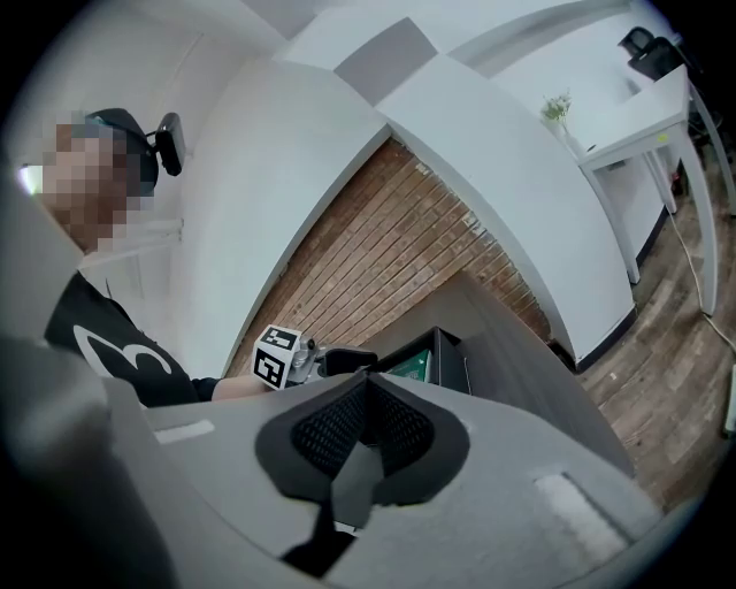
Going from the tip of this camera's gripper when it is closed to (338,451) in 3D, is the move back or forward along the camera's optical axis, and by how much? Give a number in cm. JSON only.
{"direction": "back", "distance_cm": 3.7}

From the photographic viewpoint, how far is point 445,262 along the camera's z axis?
29.44 inches

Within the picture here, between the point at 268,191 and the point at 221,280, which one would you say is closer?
the point at 268,191

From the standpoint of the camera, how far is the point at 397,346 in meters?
0.59

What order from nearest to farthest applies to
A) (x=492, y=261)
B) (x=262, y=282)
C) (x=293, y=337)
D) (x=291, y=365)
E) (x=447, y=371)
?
(x=447, y=371) → (x=291, y=365) → (x=293, y=337) → (x=492, y=261) → (x=262, y=282)

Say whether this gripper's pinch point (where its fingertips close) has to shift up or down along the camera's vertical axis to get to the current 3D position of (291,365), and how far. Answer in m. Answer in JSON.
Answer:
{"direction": "down", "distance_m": 0.059}

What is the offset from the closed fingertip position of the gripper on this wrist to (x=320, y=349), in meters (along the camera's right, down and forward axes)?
(-0.083, 0.055, 0.198)

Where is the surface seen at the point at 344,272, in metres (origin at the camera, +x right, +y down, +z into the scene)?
(-0.131, -0.100, 0.922)

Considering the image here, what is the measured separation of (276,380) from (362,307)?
735mm

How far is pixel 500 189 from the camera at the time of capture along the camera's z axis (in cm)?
44.6

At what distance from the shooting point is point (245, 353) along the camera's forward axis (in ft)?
4.97

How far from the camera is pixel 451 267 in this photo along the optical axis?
74.4 centimetres

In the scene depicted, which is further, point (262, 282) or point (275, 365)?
point (262, 282)

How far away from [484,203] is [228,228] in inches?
56.15

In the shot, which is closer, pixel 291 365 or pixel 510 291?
pixel 291 365

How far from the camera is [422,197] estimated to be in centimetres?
70.3

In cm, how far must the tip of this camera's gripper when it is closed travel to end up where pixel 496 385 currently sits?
20.8

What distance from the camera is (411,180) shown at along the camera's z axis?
2.281 feet

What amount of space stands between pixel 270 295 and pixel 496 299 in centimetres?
127.6

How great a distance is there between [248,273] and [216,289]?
0.53 m

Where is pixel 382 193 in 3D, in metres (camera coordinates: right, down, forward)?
(0.063, -0.454, 0.752)

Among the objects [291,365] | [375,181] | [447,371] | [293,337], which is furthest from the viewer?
[375,181]

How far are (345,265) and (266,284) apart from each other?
20.56 inches

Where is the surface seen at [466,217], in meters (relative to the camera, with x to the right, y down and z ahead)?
(0.423, -0.316, 0.666)

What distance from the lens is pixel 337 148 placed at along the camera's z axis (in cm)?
63.0

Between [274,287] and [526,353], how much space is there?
4.194ft

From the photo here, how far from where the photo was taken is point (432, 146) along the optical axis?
0.48 meters
